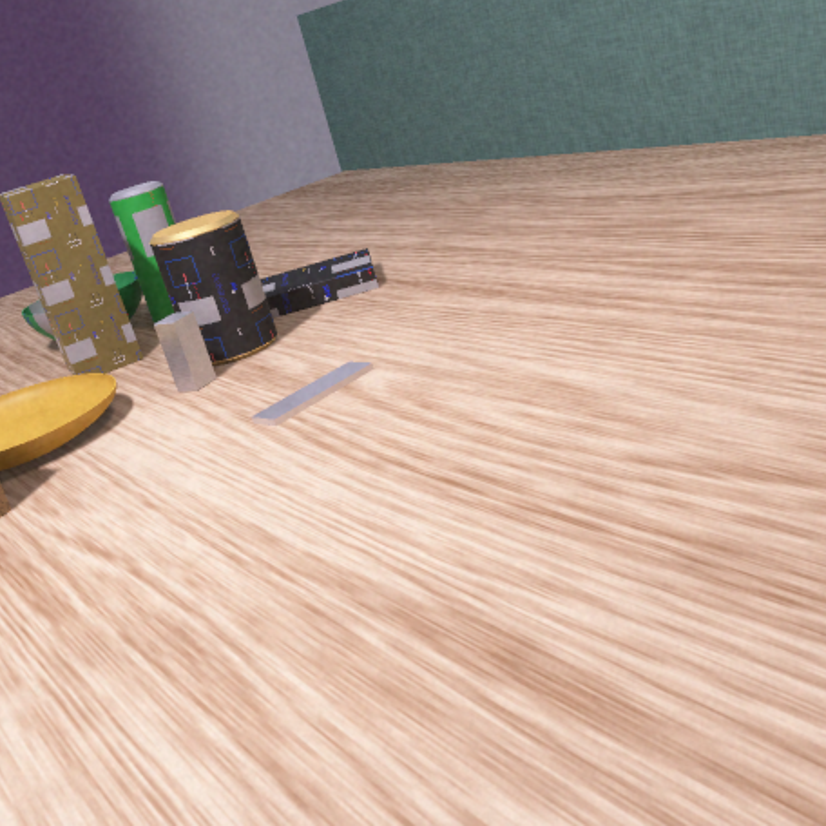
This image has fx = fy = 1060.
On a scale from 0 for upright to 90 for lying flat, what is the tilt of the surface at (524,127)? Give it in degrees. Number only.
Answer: 0
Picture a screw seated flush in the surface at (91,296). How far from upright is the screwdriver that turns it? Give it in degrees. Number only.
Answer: 90
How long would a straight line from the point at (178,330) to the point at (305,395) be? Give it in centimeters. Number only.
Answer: 14
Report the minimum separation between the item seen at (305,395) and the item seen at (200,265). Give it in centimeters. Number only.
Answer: 13
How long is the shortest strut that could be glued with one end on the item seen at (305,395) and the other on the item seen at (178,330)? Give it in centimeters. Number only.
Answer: 11
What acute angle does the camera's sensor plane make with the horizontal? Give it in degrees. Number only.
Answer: 70
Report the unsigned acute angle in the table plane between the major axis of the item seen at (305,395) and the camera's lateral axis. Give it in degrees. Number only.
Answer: 47
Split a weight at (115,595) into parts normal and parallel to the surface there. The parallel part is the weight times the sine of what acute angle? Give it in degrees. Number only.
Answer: 0
